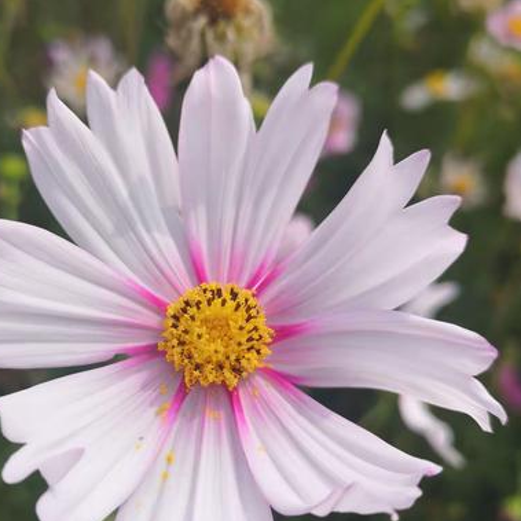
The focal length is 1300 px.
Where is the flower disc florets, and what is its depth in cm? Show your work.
Pixel: (216, 334)
Opposite edges: (158, 348), (265, 322)
Size in pixels = sqrt((265 - 158)^2 + (348 - 322)^2) = 110 px
Real size: about 1.5 cm
Depth = focal length * real size / size in pixels = 1300 * 1.5 / 110 = 17.7 cm
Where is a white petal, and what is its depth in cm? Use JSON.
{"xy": [37, 305], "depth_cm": 16.2}
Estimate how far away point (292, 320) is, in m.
0.173
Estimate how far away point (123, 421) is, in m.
0.166
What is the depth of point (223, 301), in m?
0.173
